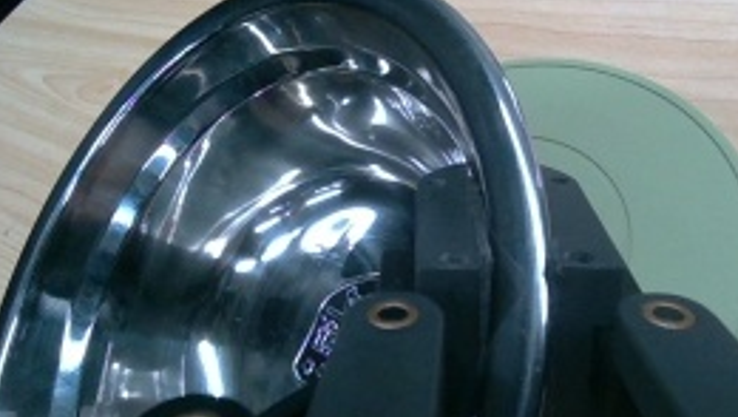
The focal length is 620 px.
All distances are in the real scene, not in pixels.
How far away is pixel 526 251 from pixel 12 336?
13.9 centimetres

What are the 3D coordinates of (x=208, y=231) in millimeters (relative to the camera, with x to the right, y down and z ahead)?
(-44, 6, 179)

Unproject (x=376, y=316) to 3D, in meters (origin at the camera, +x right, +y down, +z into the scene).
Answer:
(0.001, 0.013, 0.073)

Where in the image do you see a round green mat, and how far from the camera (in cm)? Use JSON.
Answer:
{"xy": [665, 194], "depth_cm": 18.3}

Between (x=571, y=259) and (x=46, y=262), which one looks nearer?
(x=571, y=259)

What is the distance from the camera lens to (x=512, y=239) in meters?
0.081

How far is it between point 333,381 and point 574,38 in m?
0.210

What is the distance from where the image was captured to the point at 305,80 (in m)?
0.166

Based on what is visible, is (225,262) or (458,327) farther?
(225,262)

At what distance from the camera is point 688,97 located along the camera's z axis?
20.1 cm

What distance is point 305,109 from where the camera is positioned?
0.168m

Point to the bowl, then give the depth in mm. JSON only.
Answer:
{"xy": [251, 268], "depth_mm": 174}

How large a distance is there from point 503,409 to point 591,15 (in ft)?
0.680

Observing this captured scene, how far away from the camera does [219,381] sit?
0.559 ft

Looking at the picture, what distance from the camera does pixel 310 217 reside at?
17.0 cm

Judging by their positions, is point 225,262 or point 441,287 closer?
point 441,287

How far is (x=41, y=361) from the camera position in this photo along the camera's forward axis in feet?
0.545

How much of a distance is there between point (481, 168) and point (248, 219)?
0.102m

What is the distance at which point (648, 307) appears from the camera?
0.235 feet
